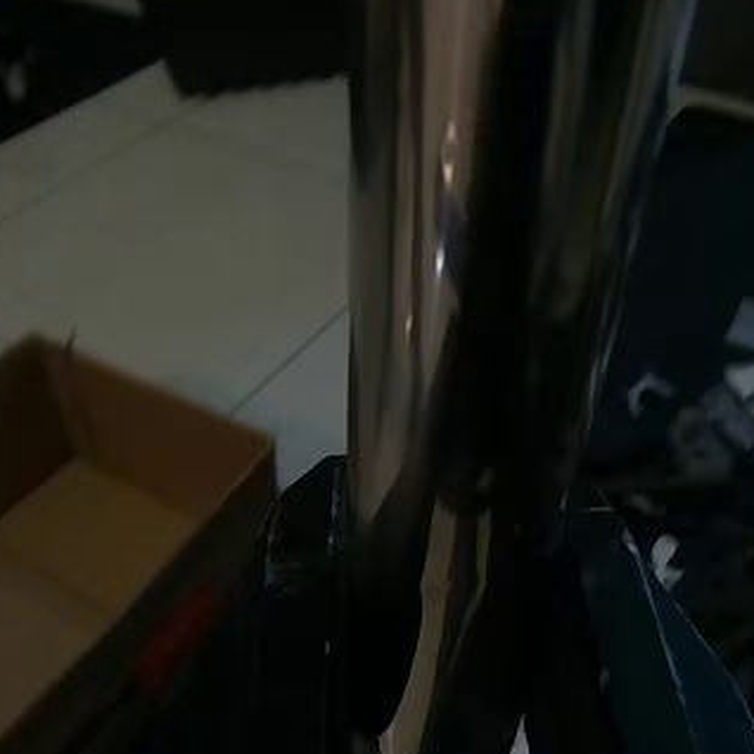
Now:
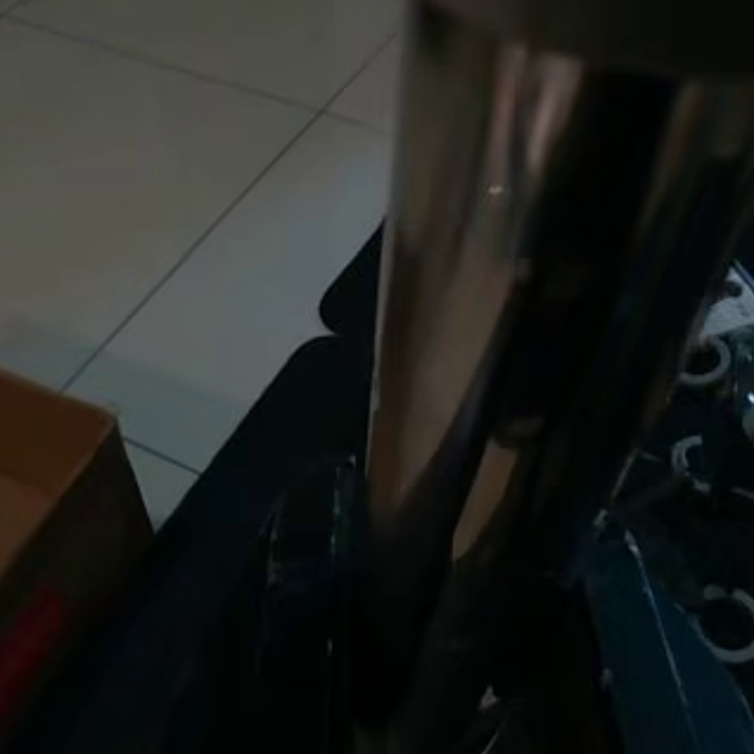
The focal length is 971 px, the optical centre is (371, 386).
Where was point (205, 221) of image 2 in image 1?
[339, 302]
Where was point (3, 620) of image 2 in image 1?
[170, 597]
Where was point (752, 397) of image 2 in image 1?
out of view
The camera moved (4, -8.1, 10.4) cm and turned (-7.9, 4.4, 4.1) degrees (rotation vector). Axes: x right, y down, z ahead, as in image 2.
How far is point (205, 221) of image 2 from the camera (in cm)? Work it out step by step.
In image 1: (339, 302)
Lens distortion: small
With the camera's turn undone = (339, 302) rotated by (7.9, -4.4, -4.1) degrees = (251, 169)
Shift in y = 169 - 221 = -52 px
Pixels from centre = 169 - 386 = -217 px
Depth = (focal length * move down - pixels from centre * move ahead) / shift = (971 * (-8.1) - (-217) * 10.4) / (-52) = (-7865.1 - (-2256.8)) / (-52) = -5608.3 / (-52) = 107.9 cm
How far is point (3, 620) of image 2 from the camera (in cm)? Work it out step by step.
In image 1: (170, 597)
Lens distortion: small
With the camera's turn undone = (170, 597) rotated by (7.9, -4.4, -4.1) degrees = (107, 479)
Shift in y = 479 - 620 = -141 px
Pixels from centre = 479 - 386 = 93 px
Depth = (focal length * move down - pixels from centre * move ahead) / shift = (971 * (-8.1) - 93 * 10.4) / (-141) = (-7865.1 - 967.2) / (-141) = -8832.3 / (-141) = 62.6 cm
